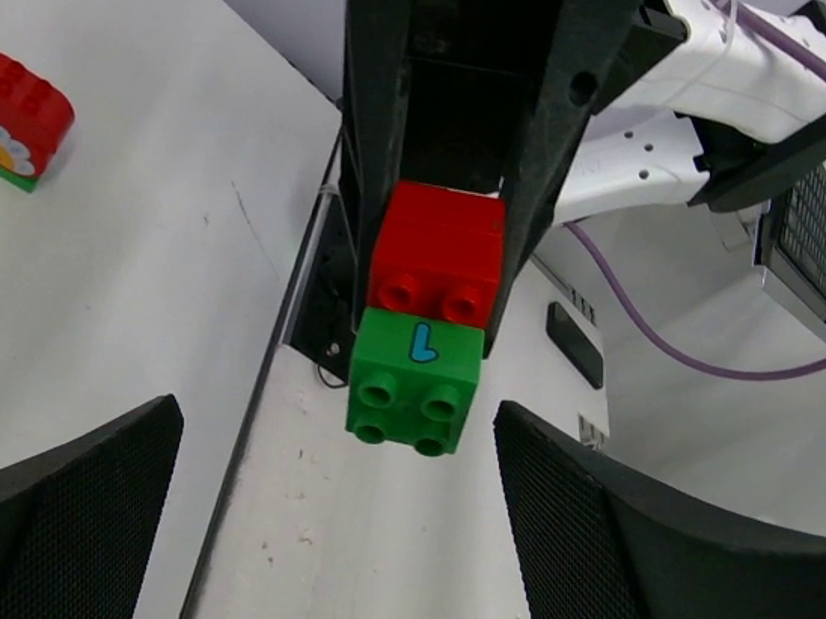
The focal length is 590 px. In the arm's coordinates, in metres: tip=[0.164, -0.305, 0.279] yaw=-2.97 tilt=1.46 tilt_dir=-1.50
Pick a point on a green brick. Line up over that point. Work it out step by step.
Green brick: pixel (413, 383)
Where the gripper would land: (334, 409)
Gap right in the image ~ 0.008 m
Gap up in the image ~ 0.003 m
Image right, in the arm's axes = (cos(yaw), sin(yaw)) = (cos(-2.97), sin(-2.97)) = (-0.985, -0.171)
Image up, in the arm's axes = (-sin(yaw), cos(yaw)) = (0.171, -0.985)
Move = gap right * image right + gap up * image up = 0.008 * (-0.985, -0.171) + 0.003 * (0.171, -0.985) = (-0.007, -0.004) m
Target = tip + move = (0.164, -0.305) + (-0.007, -0.004) = (0.157, -0.309) m
Length of the move = sqrt((-0.007)**2 + (-0.004)**2) = 0.008 m
Lined up already (within 0.02 m)? 0.008 < 0.02, so yes
